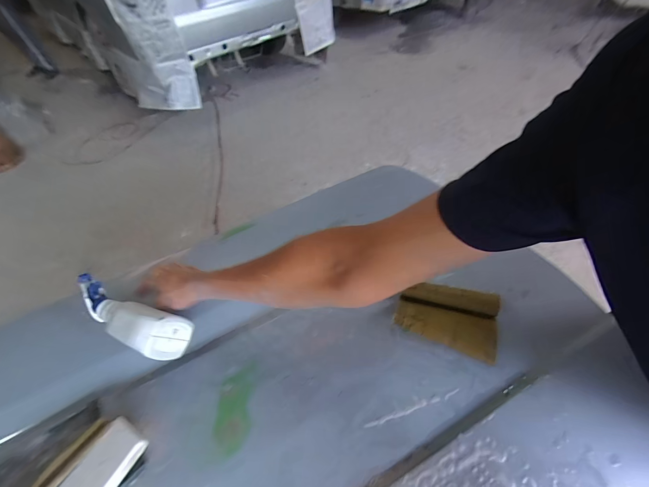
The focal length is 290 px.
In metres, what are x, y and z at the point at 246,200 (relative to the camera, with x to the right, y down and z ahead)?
(-0.462, -0.255, 1.716)

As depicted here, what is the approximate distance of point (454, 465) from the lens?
1.103 feet

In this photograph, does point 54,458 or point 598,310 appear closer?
point 54,458

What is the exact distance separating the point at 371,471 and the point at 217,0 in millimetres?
2916

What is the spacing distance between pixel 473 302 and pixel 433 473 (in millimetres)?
230

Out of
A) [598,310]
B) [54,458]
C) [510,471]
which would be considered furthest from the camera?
[598,310]

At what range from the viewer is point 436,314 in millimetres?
436

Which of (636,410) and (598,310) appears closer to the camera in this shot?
(636,410)

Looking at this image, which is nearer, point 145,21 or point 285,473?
point 285,473

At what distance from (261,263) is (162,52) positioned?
2.133m

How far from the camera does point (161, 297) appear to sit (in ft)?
1.442

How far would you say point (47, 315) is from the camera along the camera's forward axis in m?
0.554

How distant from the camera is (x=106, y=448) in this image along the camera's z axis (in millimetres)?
363

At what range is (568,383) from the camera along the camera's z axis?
1.262 feet

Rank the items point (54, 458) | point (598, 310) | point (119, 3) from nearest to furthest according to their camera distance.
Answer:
point (54, 458)
point (598, 310)
point (119, 3)

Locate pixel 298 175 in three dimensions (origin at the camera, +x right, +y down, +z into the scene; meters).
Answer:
(-0.165, -0.440, 1.879)

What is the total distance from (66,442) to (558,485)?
0.616 m

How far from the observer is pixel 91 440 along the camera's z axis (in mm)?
373

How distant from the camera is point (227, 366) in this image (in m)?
0.444

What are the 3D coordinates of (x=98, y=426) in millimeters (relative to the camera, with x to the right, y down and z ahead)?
(-298, 241, 385)

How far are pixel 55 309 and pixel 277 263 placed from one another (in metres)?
0.533

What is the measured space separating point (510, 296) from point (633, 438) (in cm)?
20.3

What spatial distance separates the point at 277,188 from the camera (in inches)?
73.50
